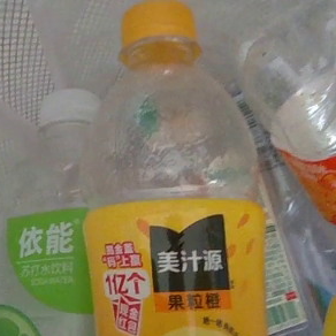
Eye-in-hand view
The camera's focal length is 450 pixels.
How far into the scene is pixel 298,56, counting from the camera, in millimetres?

170 mm.

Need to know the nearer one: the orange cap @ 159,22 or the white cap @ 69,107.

The orange cap.

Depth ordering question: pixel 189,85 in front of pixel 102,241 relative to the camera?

No.

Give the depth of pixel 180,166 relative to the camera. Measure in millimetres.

140 mm.

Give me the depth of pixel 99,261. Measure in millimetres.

136 mm.

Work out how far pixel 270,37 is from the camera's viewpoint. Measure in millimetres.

173 mm.

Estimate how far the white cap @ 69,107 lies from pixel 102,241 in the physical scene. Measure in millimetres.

73 mm.

